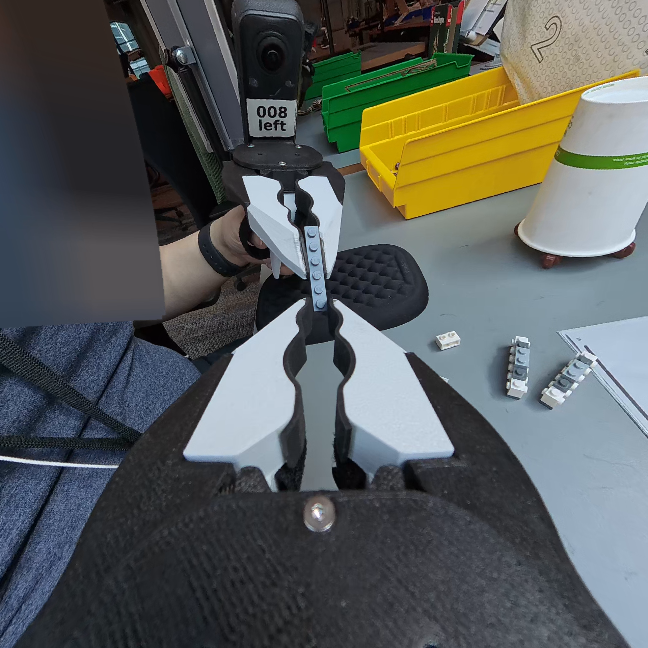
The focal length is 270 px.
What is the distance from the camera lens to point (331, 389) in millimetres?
232

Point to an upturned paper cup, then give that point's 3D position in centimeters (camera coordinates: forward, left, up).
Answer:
[589,182], at (21.3, -20.8, 11.1)

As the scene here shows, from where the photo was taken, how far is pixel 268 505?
0.051 metres

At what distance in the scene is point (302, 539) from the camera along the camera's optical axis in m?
0.047

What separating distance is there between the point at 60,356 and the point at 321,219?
0.657 ft

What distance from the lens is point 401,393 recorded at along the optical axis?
80 mm

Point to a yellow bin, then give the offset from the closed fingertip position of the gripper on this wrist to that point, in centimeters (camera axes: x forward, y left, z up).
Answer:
(456,147), offset (16.1, -15.4, 19.1)

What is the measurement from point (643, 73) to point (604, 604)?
0.466 meters

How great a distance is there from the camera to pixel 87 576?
4.6cm

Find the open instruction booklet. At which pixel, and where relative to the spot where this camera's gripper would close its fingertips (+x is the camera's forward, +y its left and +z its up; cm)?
[624, 365], offset (3.8, -21.2, -4.2)

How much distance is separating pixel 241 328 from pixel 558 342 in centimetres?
135.3

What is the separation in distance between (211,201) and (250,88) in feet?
3.392

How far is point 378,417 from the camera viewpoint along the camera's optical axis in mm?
73

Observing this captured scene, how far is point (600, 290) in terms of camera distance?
0.774ft

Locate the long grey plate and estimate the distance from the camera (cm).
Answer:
[316,270], 15.1 cm

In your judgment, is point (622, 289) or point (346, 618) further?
point (622, 289)

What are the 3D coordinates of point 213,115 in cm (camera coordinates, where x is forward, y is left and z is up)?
(53.5, 21.7, 41.1)

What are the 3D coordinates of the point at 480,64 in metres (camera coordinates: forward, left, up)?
(0.912, -0.524, 0.871)

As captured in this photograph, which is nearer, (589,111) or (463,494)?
(463,494)

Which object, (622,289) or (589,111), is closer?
(589,111)

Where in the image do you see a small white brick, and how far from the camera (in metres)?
(448,341), 0.226 metres

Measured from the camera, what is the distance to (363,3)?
4745 millimetres
